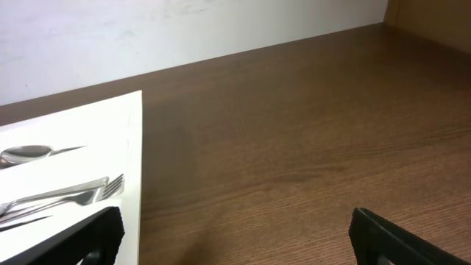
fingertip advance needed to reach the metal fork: 163 millimeters.
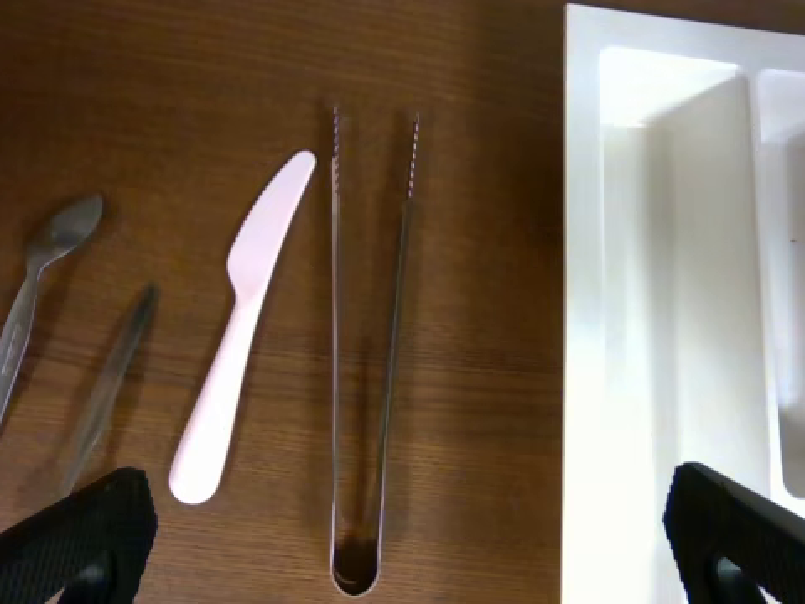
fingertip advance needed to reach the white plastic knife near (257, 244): 177 millimeters.
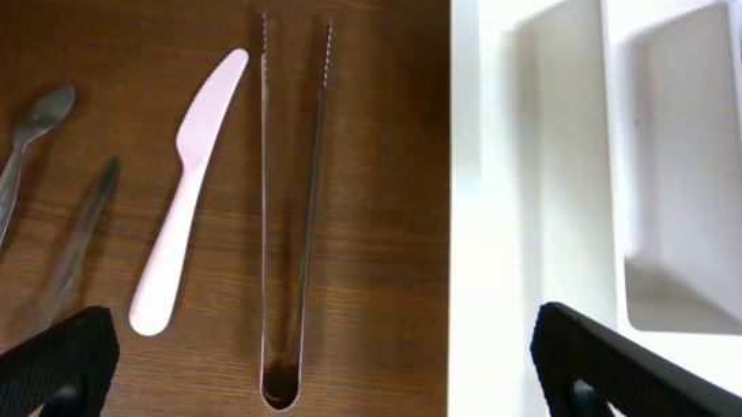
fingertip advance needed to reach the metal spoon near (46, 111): 174 millimeters.
